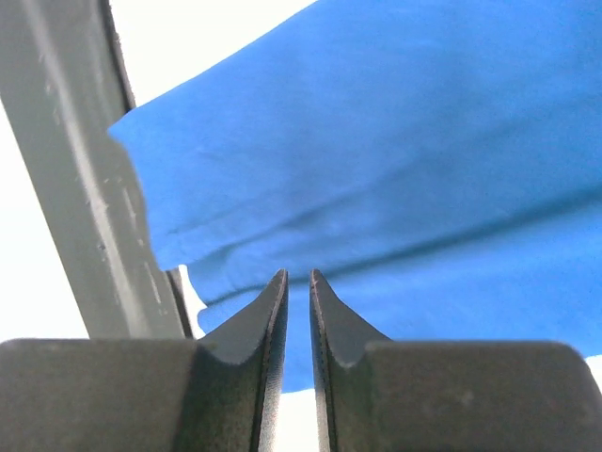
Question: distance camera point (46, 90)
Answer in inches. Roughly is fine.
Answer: Roughly 11 inches

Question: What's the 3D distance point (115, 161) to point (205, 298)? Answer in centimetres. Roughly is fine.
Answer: Roughly 12 centimetres

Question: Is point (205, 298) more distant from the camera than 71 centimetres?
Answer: No

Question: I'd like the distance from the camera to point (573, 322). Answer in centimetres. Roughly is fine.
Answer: Roughly 20 centimetres

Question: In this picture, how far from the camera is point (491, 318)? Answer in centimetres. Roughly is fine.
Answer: Roughly 21 centimetres

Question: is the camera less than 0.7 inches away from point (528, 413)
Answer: No

